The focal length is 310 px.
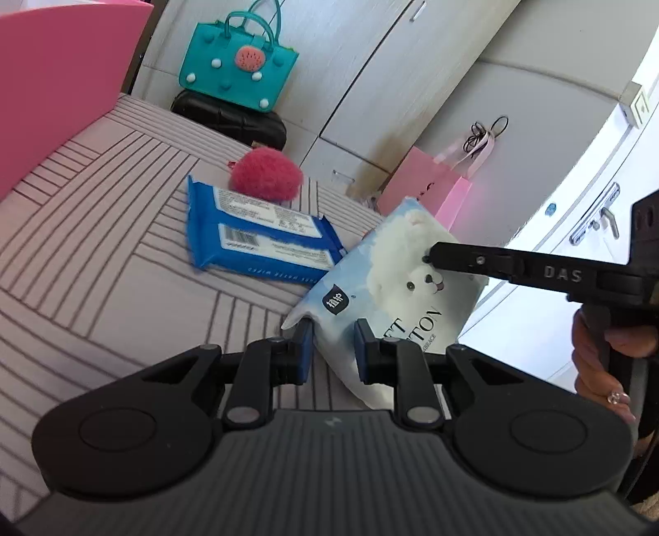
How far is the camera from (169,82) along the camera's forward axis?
0.81m

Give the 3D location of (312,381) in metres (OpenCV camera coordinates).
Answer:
(-0.011, 0.070, 0.159)

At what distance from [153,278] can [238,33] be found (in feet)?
2.56

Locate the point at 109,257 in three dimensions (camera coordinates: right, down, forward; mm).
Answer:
(-121, 1, 136)

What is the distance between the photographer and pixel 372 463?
0.05 metres

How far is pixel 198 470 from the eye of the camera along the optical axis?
0.136ft

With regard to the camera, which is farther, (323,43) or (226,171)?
(323,43)

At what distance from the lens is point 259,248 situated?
0.631ft

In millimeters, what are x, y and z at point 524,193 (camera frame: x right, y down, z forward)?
(478, -152, 645)

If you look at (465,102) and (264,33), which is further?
(465,102)

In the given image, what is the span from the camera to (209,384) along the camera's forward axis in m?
0.08

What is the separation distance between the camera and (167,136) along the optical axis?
0.818ft

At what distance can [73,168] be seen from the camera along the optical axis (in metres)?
0.15

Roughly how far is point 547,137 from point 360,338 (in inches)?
31.86

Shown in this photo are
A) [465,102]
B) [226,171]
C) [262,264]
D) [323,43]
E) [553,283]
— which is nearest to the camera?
[553,283]

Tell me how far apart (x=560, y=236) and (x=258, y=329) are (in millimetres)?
798

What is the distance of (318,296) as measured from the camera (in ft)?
0.55

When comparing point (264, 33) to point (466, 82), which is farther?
point (466, 82)

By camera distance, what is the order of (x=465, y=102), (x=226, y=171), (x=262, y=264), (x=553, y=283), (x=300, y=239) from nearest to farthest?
(x=553, y=283) < (x=262, y=264) < (x=300, y=239) < (x=226, y=171) < (x=465, y=102)

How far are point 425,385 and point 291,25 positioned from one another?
3.446 feet

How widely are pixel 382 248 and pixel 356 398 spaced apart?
0.09m

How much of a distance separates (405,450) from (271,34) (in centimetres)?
82.8

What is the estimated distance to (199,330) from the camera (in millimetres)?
142
